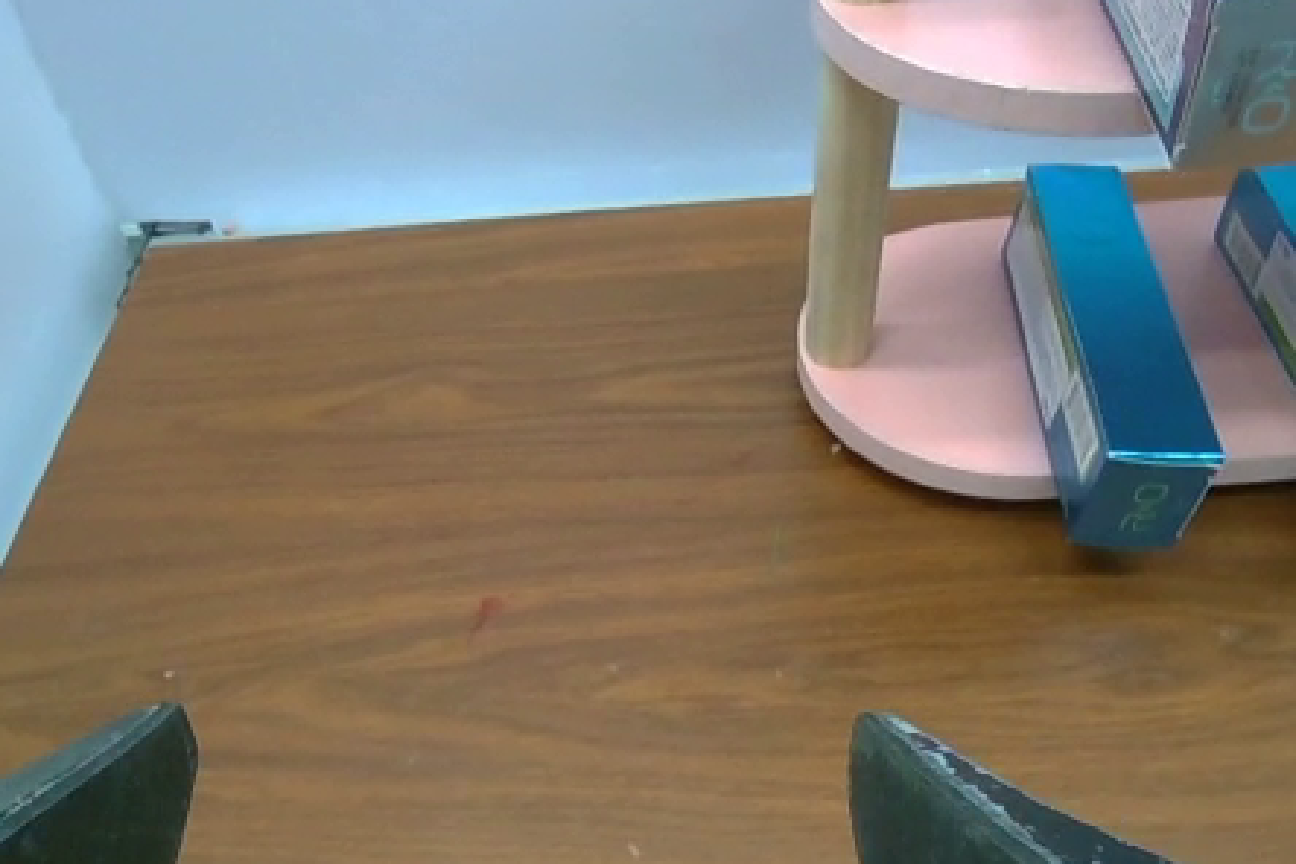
Going by the picture, should the blue toothpaste carton at x=1134, y=450 be shifted right or left to make it less off-centre?
Answer:
left
Which vertical line of a 3x3 composition grid lies closer to the blue toothpaste carton at x=1134, y=450: right or left?
Answer:
right
